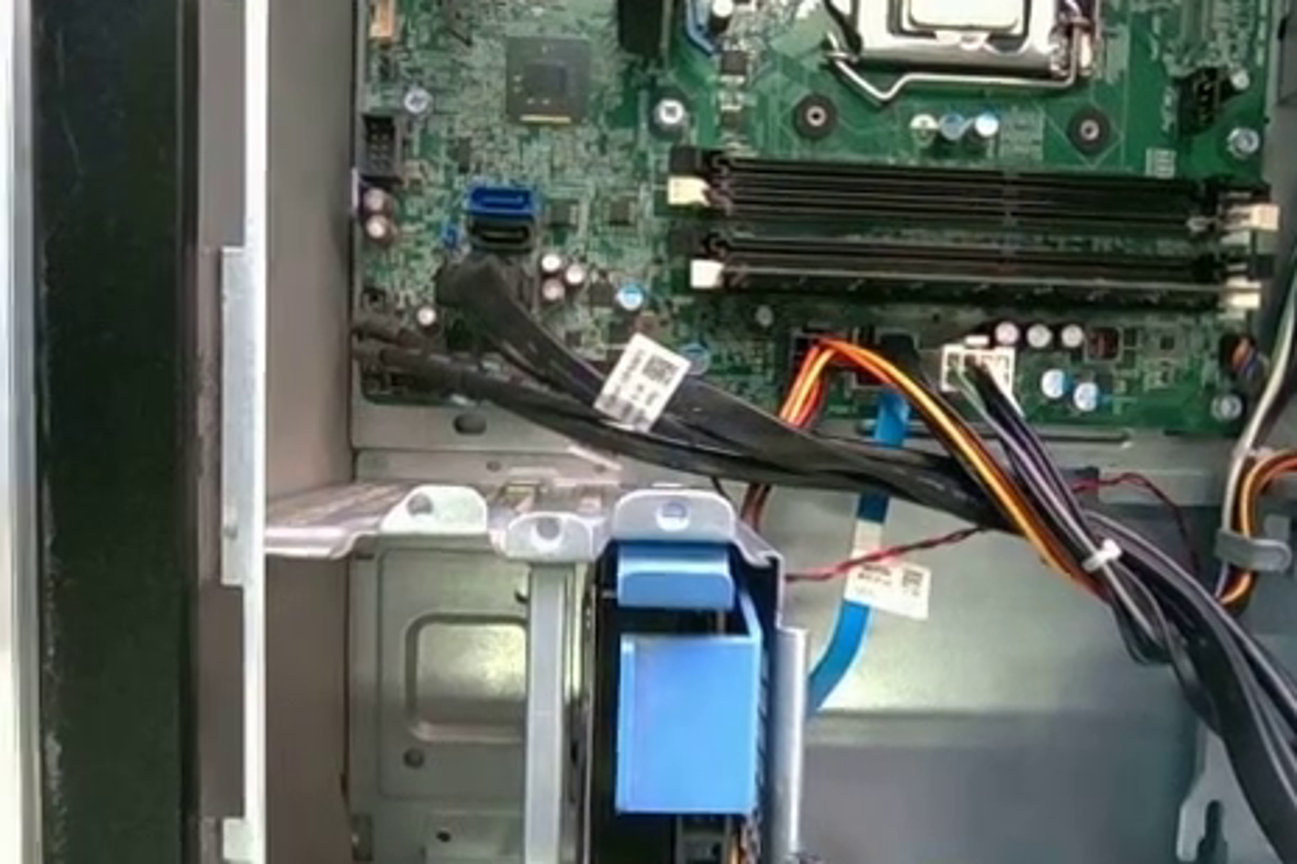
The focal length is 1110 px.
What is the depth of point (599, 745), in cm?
16.8
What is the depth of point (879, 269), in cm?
28.5
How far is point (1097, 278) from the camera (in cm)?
29.3
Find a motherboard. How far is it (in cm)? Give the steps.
Position in the image: (761, 79)
Opposite edges: (360, 109), (1265, 125)
Apparent size = √((1265 − 360)² + (125 − 109)²) = 905 px
True size ≈ 24.4 cm
Depth = focal length × true size / apparent size = 1110 × 24.4 / 905 = 29.9 cm
